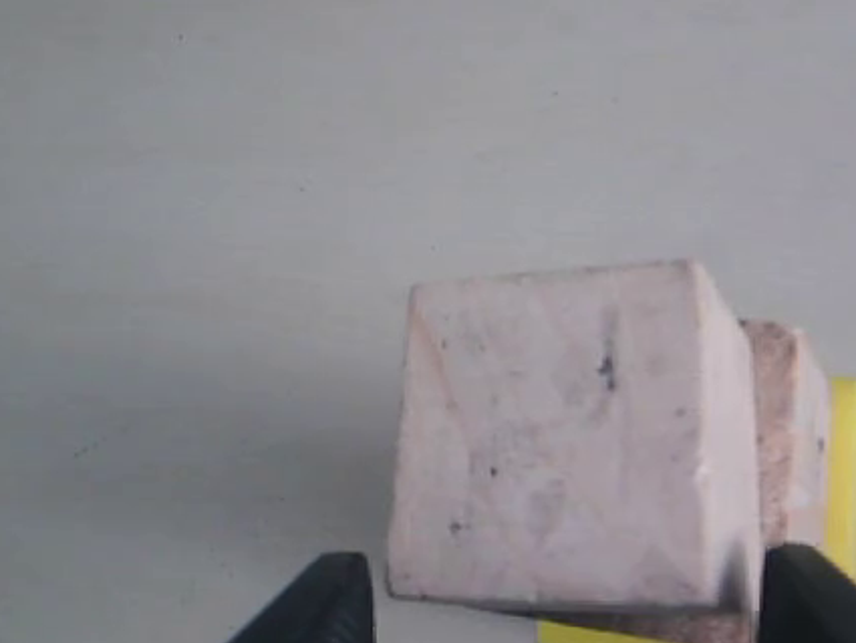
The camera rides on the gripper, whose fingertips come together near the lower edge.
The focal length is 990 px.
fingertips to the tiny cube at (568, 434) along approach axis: 0.006m.
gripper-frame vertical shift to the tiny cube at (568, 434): 0.022m up.
